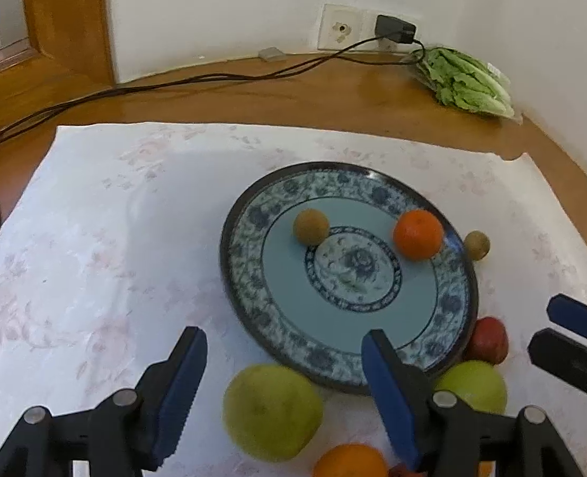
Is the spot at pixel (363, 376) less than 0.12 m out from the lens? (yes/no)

no

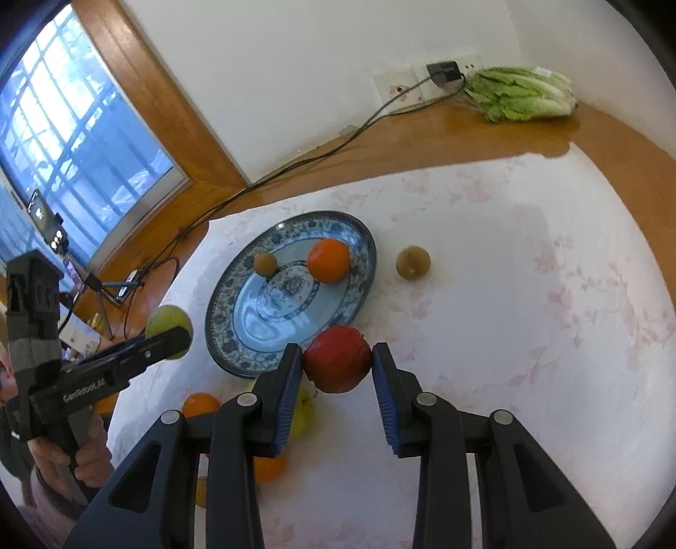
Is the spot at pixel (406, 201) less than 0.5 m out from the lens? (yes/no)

yes

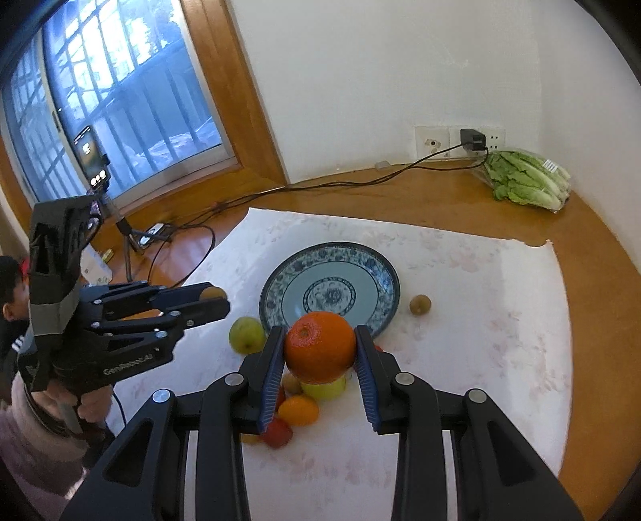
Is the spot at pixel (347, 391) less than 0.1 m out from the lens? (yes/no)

no

